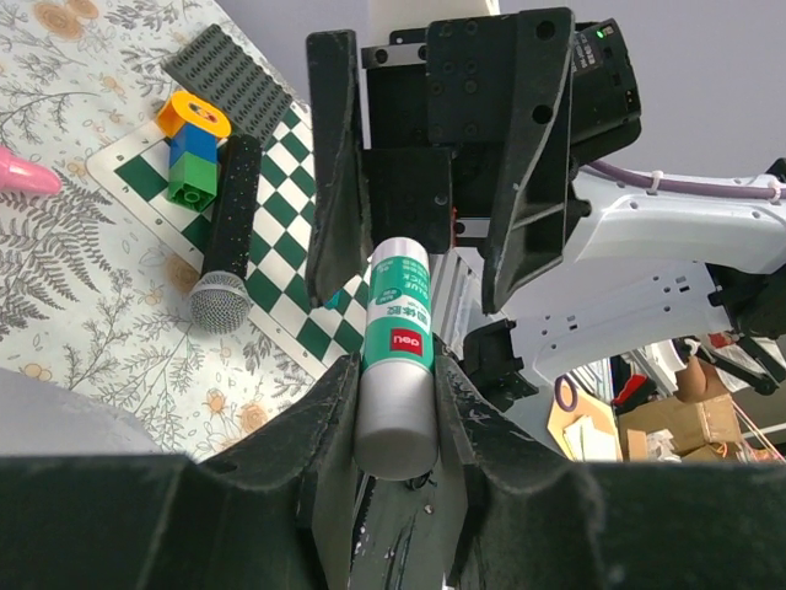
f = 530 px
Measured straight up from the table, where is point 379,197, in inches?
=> about 10.3 inches
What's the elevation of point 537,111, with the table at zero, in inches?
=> about 13.6 inches
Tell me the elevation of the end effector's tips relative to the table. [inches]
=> about 11.7 inches
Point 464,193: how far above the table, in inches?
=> about 11.5 inches
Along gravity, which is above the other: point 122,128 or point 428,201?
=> point 428,201
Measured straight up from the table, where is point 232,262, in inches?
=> about 1.4 inches
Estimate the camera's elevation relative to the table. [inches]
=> about 15.3 inches
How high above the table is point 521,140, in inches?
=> about 13.3 inches
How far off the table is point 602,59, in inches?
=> about 14.4 inches
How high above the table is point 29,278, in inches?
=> about 0.0 inches
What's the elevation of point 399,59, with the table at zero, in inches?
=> about 11.9 inches
